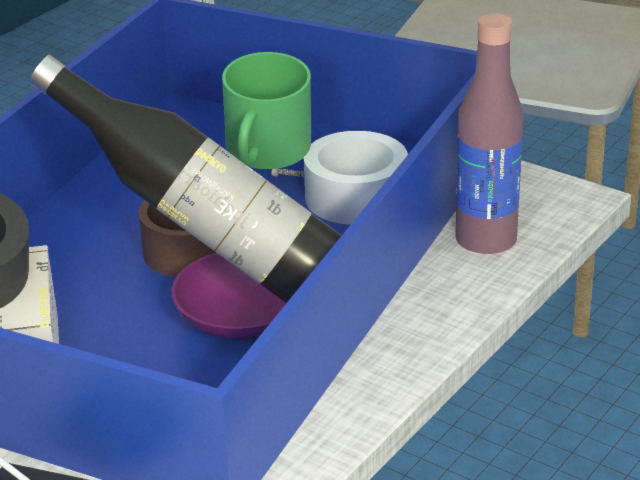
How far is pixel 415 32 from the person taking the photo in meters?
2.777

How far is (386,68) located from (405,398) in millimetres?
451

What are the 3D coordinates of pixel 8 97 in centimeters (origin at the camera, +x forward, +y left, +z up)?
(359.6, 72.5, 33.2)

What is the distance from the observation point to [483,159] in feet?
4.682

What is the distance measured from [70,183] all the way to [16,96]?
2.059 metres

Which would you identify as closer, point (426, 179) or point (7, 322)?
point (7, 322)

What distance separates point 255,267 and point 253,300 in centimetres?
11.2

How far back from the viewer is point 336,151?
1579 millimetres

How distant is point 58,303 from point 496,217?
1.370 feet

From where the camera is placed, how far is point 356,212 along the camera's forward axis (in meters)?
1.519

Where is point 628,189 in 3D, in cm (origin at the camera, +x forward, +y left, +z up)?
(301.3, -60.2, 9.8)

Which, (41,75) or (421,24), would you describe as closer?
(41,75)

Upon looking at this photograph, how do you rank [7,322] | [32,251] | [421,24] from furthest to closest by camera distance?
[421,24]
[32,251]
[7,322]

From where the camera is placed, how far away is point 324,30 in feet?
5.369

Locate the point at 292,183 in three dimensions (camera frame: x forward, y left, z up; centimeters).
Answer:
(159.6, 2.8, 5.8)

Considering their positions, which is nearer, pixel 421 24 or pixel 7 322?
pixel 7 322

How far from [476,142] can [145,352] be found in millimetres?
357

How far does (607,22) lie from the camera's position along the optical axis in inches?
109.89

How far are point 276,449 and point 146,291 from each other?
0.873ft

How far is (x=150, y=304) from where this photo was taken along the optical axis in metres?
1.423

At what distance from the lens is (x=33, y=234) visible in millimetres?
1528

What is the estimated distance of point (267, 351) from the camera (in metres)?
1.179

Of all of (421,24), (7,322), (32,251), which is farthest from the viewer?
(421,24)
